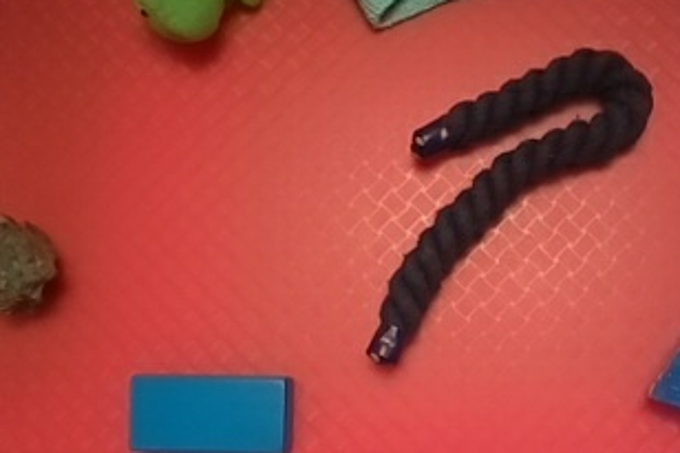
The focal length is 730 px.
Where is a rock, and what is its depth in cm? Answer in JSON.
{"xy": [14, 264], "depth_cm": 28.8}
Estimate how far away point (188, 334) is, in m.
0.309
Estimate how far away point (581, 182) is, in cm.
30.8
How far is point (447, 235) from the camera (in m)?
0.302
